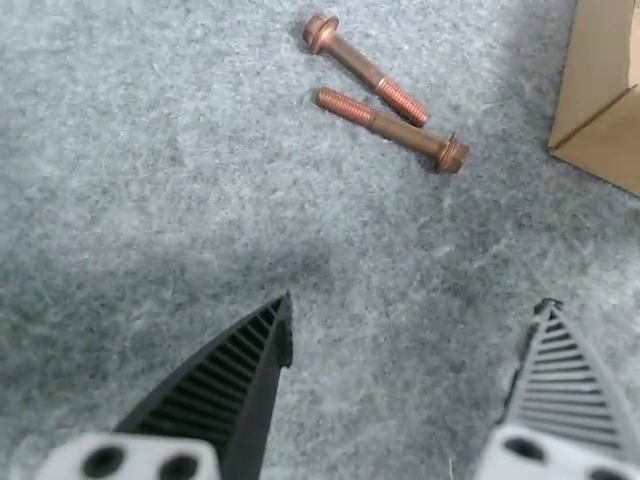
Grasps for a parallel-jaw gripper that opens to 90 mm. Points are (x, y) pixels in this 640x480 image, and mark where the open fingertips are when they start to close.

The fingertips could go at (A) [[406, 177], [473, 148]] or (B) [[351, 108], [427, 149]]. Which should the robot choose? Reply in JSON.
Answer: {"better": "A", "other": "too_narrow"}

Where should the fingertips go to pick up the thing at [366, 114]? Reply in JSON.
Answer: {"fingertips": [[308, 82], [471, 175]]}

